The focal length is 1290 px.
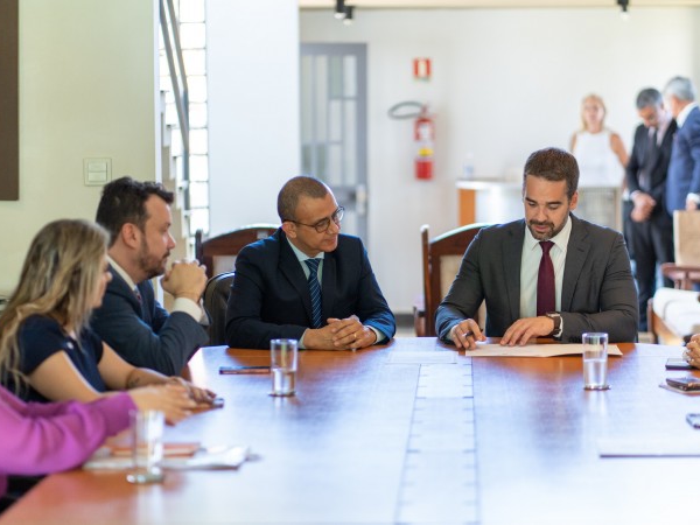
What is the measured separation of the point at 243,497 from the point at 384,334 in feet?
6.24

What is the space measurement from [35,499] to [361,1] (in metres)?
8.11

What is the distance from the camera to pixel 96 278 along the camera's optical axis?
2750 mm

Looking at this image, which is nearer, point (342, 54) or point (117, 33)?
point (117, 33)

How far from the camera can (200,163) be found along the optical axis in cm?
797

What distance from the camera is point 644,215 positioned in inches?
351

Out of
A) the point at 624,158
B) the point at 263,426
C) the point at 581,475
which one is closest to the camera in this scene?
the point at 581,475

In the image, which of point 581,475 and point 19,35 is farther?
point 19,35

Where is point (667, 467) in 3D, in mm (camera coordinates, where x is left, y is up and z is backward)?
(-587, -378, -2372)

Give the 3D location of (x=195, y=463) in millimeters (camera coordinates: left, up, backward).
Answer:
(285, -371, -2386)

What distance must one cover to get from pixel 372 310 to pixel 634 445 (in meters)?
1.83

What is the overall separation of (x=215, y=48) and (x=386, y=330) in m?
4.04

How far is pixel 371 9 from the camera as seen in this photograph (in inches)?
409

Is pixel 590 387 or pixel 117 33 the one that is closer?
pixel 590 387

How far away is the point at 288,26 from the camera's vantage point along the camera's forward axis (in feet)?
25.2

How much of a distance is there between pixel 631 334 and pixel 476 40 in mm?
6764

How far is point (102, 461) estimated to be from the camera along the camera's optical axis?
241 centimetres

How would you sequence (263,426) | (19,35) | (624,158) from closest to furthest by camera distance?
(263,426) < (19,35) < (624,158)

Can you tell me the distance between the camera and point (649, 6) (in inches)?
395

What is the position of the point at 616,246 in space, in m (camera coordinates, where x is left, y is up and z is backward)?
(-0.87, 0.05, -4.21)

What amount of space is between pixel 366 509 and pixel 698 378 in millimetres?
1383

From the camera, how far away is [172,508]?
2.13 m

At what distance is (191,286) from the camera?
359 centimetres
